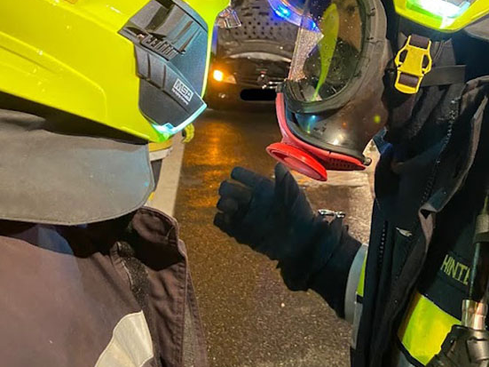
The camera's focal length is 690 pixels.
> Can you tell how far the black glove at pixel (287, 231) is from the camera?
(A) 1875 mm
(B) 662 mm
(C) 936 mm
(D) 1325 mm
(C)
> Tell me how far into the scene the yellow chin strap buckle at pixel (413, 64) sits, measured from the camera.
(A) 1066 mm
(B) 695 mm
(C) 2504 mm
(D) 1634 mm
(B)
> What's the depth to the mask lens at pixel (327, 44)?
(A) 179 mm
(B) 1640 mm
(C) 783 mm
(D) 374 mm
(C)
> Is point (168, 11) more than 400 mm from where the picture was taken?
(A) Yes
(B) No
(A)
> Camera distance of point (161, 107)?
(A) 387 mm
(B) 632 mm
(B)
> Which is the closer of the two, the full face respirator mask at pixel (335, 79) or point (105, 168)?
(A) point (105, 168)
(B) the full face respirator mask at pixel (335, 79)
(A)
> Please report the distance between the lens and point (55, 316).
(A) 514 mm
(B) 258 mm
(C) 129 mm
(A)
